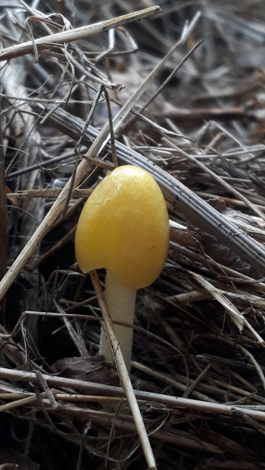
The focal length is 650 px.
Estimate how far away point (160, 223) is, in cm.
16.2
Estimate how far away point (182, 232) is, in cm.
18.8
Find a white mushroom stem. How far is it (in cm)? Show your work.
Position in the image: (119, 313)
Opposite edges: (109, 269), (128, 371)
Apparent span = √((128 − 109)² + (371 − 269)²) = 104 px
Physical span ≈ 2.8 cm
Depth = focal length × physical span / apparent span = 650 × 2.8 / 104 = 17.5 cm
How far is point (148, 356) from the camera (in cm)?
18.9
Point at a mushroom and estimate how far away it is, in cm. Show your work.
Position in the image: (124, 244)
Opposite edges: (128, 165), (128, 370)
Apparent span = 370 − 165 = 205 px
Physical span ≈ 5.1 cm
Depth = focal length × physical span / apparent span = 650 × 5.1 / 205 = 16.2 cm
